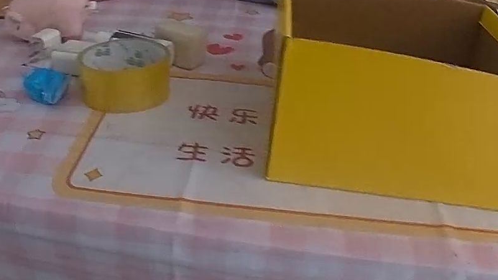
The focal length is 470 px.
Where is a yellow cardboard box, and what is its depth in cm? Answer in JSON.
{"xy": [413, 96], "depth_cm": 28.4}
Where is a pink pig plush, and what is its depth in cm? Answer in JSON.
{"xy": [58, 4], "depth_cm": 51.5}
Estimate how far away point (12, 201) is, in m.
0.329
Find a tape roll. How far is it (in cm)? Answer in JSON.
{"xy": [123, 74], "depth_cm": 40.1}
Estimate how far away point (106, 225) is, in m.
0.319
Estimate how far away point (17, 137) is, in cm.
38.9
